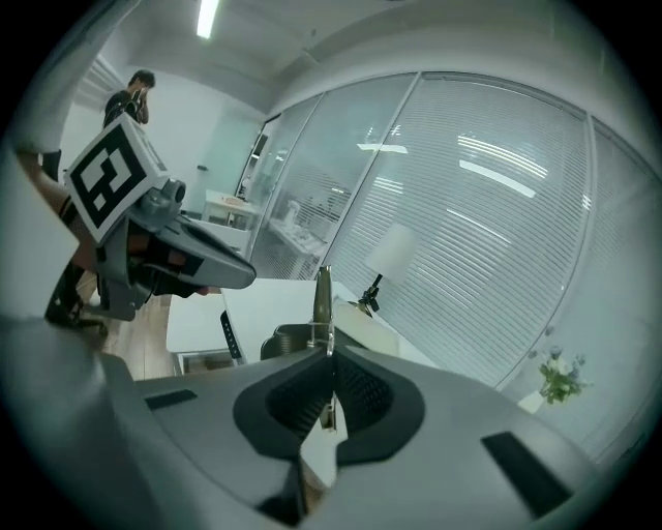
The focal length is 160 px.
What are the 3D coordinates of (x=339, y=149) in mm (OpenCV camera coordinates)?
(49, -857, 1003)

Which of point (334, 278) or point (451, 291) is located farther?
point (334, 278)

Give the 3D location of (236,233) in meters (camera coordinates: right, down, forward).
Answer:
(-0.530, -0.174, 0.767)

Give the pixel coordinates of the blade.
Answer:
(323, 300)

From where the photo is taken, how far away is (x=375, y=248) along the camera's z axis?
53.0 centimetres

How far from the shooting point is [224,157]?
227.4cm

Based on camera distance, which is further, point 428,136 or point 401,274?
point 428,136

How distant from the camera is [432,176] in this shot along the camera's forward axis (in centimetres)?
61.0

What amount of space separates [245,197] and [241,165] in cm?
100.0

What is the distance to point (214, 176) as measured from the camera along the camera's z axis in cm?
232.1

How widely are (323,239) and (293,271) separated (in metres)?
0.415

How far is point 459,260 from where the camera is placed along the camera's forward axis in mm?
532

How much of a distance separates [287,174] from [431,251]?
1.539 metres

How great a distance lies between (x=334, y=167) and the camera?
1023 mm

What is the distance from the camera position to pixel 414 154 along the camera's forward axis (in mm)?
665

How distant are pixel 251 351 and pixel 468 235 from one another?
0.816 metres

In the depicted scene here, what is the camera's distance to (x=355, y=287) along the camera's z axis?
85.2 cm

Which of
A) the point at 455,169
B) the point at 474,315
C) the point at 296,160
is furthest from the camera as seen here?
the point at 296,160
